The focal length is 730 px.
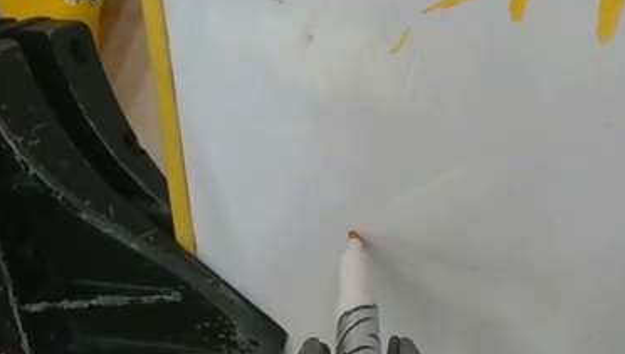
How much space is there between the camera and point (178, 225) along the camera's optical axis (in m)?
0.226

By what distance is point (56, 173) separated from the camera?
213mm

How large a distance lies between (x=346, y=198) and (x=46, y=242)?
94 mm

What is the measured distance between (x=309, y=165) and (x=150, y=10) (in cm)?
5.8

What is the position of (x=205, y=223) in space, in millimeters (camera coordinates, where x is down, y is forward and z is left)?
(15, 223, 32)

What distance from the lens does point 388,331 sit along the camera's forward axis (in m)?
0.210

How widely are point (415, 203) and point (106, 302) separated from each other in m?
0.104

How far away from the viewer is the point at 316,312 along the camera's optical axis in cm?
21.9

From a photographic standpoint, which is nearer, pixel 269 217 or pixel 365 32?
pixel 365 32

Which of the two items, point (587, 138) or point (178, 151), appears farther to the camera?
point (178, 151)

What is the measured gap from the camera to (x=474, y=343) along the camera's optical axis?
199 millimetres

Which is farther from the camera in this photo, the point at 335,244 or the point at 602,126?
the point at 335,244

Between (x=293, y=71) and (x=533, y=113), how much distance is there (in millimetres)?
62

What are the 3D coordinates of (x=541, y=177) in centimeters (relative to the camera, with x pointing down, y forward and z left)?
(0.0, 17.3, -5.6)

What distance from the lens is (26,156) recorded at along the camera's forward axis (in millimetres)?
209

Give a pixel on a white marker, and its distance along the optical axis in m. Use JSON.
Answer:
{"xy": [355, 334], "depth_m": 0.140}

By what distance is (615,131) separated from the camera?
0.530 feet

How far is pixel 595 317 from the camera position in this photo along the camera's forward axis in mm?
180
